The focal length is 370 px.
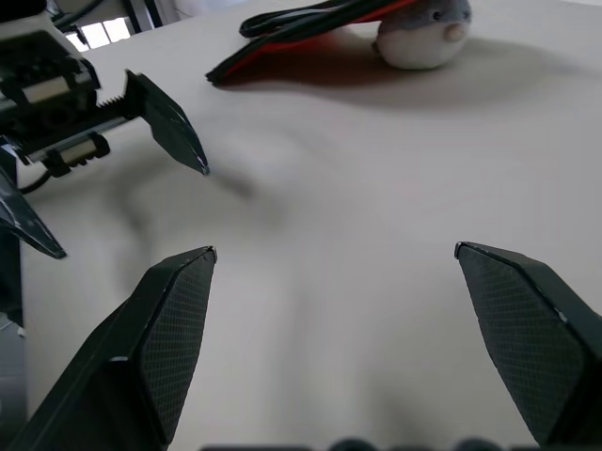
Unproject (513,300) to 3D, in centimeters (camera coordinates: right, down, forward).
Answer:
(4.5, 1.6, 7.7)

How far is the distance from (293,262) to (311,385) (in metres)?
0.07

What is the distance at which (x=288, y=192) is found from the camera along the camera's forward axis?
240 millimetres

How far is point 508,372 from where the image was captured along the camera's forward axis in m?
0.08

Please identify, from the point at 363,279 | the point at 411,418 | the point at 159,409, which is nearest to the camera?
the point at 159,409

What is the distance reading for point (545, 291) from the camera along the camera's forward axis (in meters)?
0.07

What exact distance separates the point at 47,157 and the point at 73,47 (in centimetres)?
5.8

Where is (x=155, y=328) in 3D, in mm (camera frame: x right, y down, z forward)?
(-25, 18, 65)

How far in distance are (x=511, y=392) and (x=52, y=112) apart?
21.8 cm

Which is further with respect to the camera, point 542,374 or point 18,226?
point 18,226

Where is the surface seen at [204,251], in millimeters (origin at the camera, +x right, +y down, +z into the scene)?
(-24, 7, 98)

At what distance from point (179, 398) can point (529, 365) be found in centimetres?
6.9

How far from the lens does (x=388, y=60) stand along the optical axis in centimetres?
34.8

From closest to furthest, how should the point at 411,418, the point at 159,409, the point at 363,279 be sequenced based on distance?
the point at 159,409 → the point at 411,418 → the point at 363,279

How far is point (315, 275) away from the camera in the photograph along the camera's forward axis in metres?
0.19

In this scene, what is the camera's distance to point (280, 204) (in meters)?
0.23

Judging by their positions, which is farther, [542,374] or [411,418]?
[411,418]

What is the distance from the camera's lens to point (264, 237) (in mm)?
214

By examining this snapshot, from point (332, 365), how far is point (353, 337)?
0.051 ft

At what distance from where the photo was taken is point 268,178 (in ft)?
0.83

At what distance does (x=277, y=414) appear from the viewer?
139mm

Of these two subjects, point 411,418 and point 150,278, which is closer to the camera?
point 150,278

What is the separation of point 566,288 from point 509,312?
0.01m
